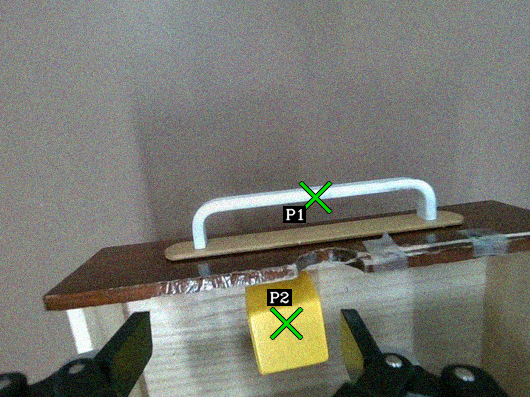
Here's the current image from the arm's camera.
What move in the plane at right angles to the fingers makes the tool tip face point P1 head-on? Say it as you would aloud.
Right by four centimetres / up by six centimetres.
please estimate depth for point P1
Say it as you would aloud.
Twenty-one centimetres.
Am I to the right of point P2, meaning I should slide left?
No.
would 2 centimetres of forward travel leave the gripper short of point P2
Yes.
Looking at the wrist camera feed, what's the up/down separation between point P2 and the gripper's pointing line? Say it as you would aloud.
Down by two centimetres.
